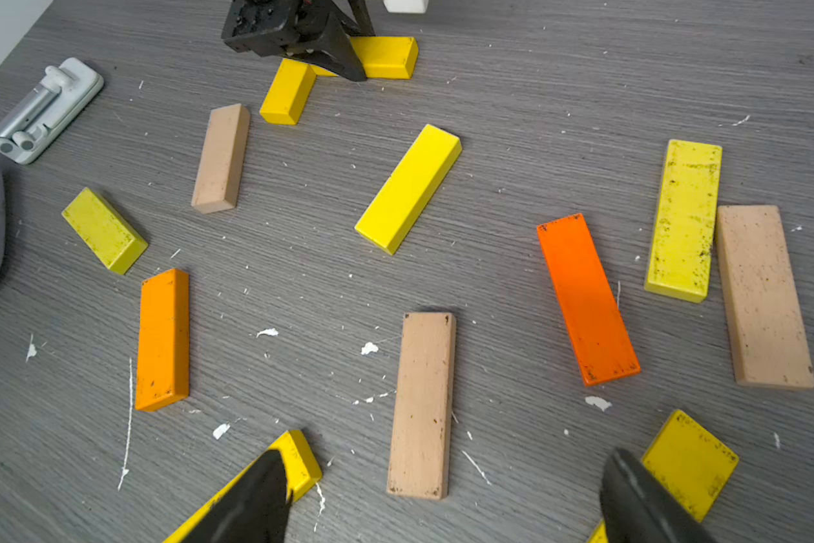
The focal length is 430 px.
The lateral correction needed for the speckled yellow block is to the right.
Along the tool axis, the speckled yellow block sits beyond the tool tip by 15.6 centimeters.
